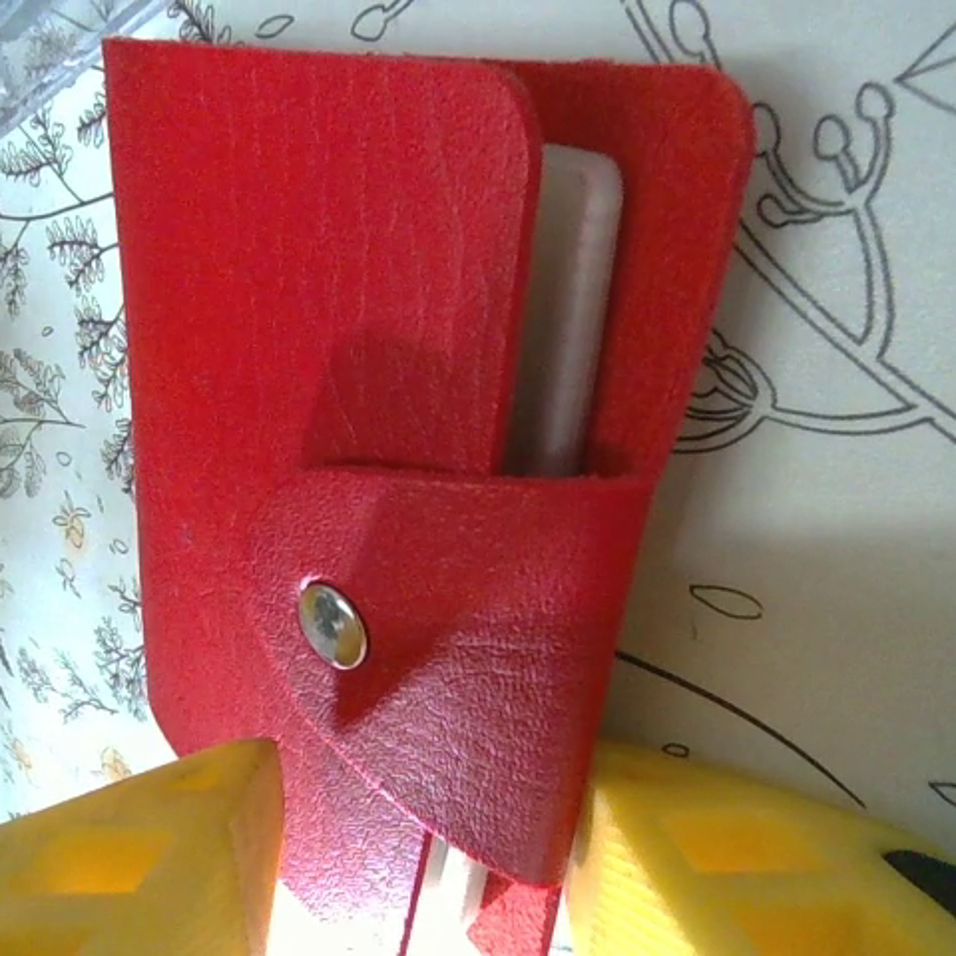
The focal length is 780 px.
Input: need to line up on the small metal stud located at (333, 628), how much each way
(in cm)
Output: 0.9 cm left, 2.4 cm up
